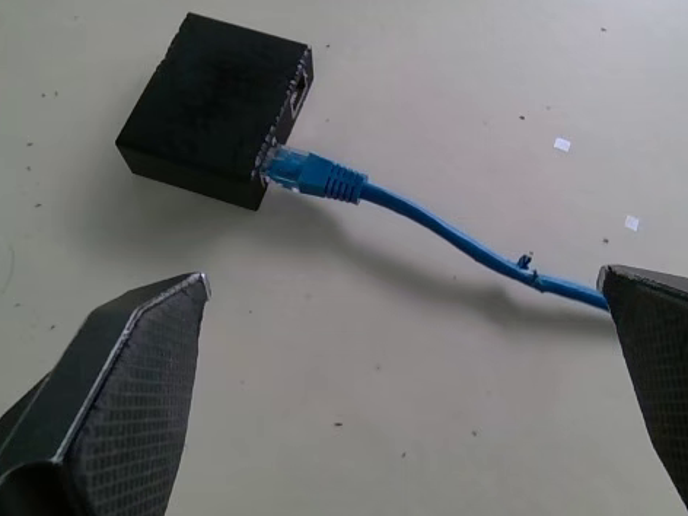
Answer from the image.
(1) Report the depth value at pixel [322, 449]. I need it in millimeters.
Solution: About 163 millimeters.
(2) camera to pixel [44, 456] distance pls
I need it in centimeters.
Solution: About 5.7 centimeters.
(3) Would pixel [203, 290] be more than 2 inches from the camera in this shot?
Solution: Yes.
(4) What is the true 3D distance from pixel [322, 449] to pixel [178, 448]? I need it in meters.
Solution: About 0.084 meters.
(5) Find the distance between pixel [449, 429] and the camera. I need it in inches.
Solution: About 6.5 inches.
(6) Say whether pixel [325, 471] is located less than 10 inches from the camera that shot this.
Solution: Yes.
